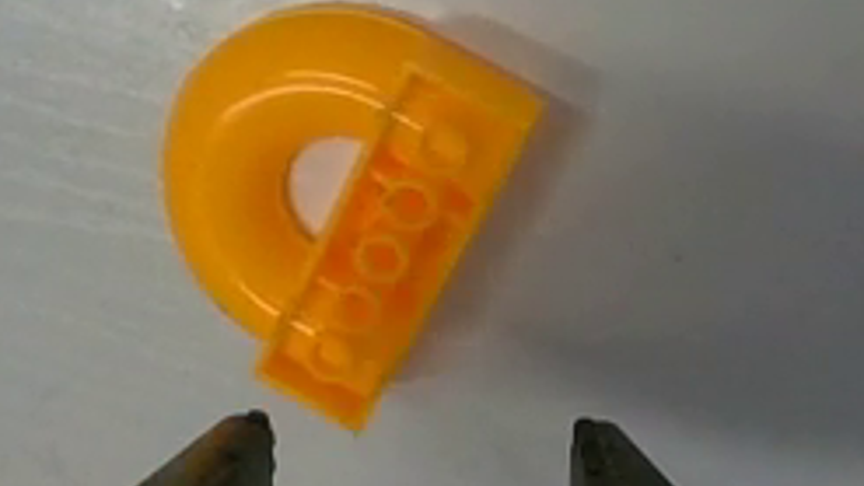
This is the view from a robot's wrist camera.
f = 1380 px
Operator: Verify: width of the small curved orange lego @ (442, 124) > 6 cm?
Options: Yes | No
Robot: No
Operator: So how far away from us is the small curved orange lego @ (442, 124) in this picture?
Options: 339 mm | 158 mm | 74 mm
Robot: 158 mm
